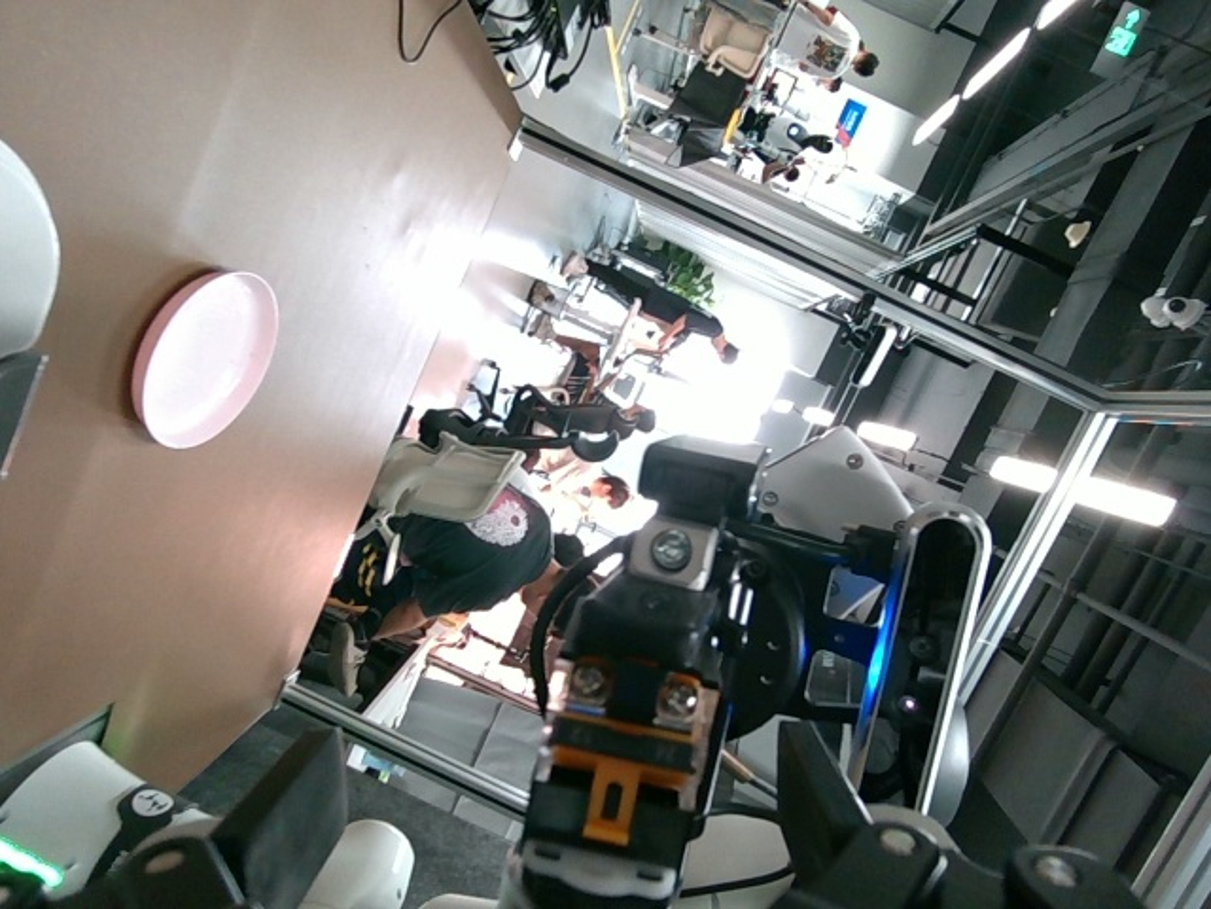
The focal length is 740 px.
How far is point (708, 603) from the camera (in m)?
0.172
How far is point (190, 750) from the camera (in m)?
1.151
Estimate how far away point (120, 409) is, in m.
0.646
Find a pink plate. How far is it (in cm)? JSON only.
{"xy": [203, 358], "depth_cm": 71.8}
